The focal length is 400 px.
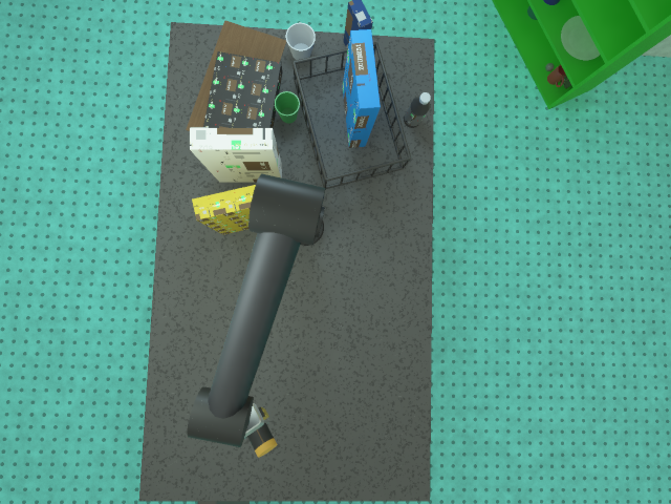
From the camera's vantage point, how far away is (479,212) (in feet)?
6.979

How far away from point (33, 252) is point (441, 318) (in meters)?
2.102

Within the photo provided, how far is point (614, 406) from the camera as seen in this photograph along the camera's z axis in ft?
6.845

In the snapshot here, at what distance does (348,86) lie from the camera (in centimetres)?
114.1

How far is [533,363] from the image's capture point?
2079mm

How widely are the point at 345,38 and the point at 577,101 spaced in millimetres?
1630

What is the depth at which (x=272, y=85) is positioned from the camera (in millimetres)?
1215

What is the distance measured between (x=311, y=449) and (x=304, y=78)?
1.158 meters

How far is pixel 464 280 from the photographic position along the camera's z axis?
2.093 metres

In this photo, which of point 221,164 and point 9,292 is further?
point 9,292

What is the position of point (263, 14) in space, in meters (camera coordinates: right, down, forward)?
(-0.390, -1.289, 2.145)

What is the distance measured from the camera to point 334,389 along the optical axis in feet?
3.971

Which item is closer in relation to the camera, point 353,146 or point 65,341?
point 353,146

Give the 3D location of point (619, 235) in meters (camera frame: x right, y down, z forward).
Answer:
(1.551, -0.089, 2.162)

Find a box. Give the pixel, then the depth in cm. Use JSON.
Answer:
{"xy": [360, 88], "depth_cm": 99.0}

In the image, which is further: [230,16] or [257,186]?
[230,16]

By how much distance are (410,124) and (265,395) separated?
0.957m

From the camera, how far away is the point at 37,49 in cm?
205.9

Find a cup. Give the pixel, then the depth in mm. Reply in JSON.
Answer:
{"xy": [300, 40], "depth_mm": 1275}
